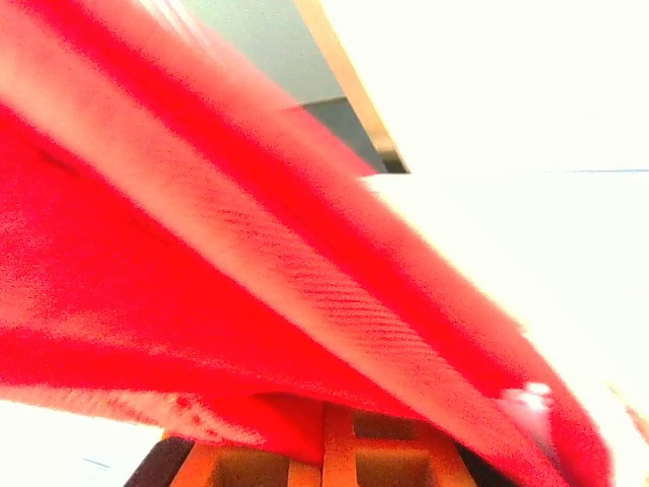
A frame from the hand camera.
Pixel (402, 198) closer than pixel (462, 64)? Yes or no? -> no
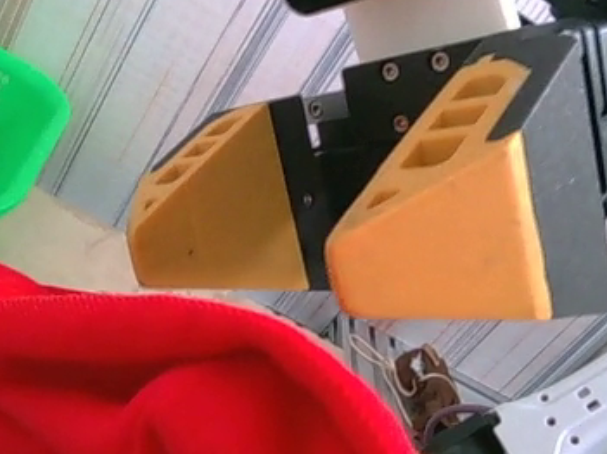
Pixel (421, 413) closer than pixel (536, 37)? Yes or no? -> no
